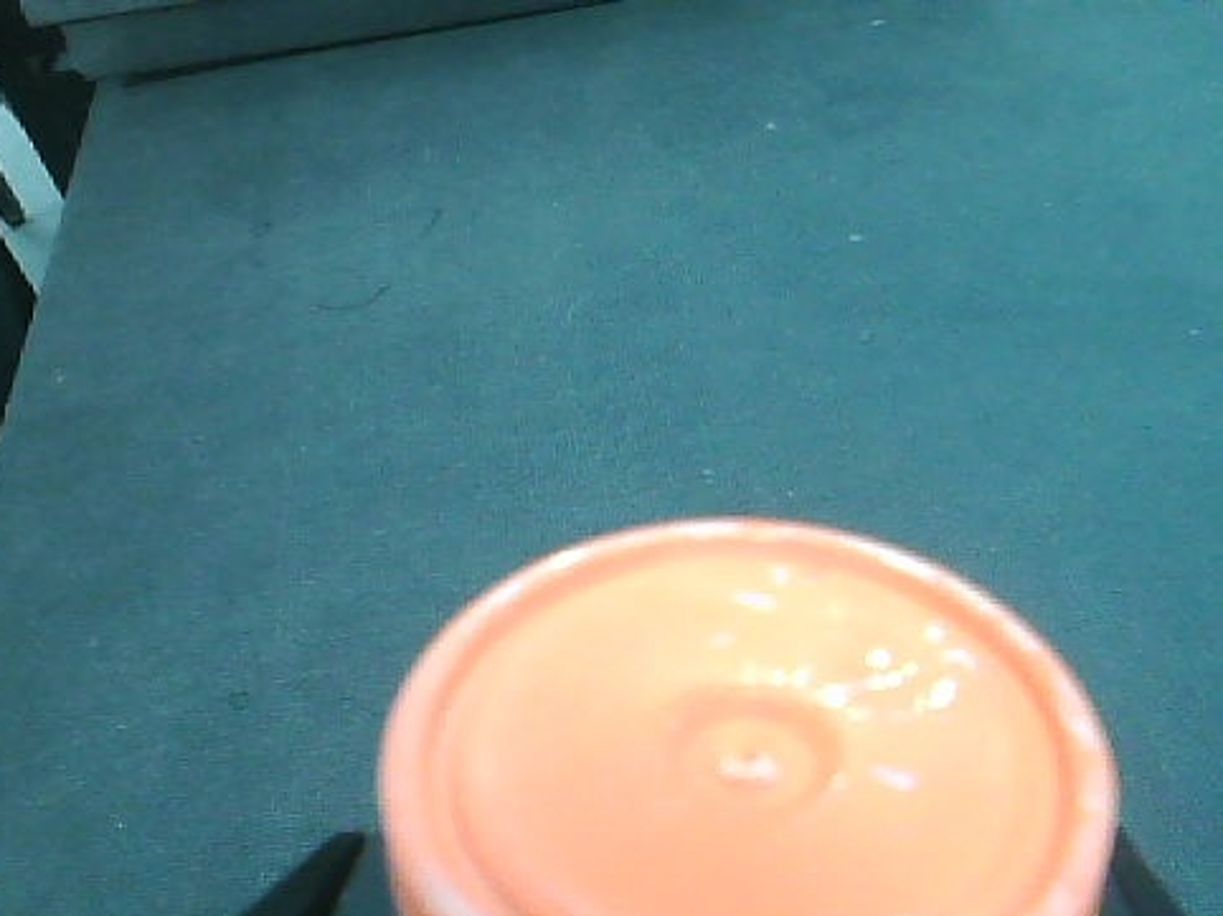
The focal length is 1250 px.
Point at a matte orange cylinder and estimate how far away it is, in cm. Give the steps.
Position in the image: (749, 798)
Endpoints: (392, 869), (1105, 869)
Span in the image = 1105 - 392 = 713 px
Real span: about 4.4 cm
Depth = focal length * real span / span in the image = 1250 * 4.4 / 713 = 7.7 cm
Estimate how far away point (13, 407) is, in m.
0.61
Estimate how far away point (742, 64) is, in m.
0.77
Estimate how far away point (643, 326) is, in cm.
61.4
